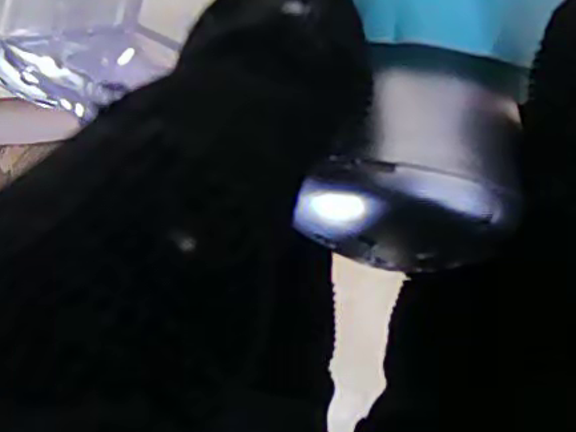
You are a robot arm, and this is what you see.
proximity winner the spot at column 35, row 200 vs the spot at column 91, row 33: the spot at column 35, row 200
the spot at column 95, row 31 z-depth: 12.2 centimetres
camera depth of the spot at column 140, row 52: 12.0 centimetres
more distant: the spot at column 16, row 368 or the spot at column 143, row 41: the spot at column 143, row 41
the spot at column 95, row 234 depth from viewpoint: 6.7 centimetres
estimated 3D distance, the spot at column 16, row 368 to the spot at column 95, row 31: 7.3 centimetres
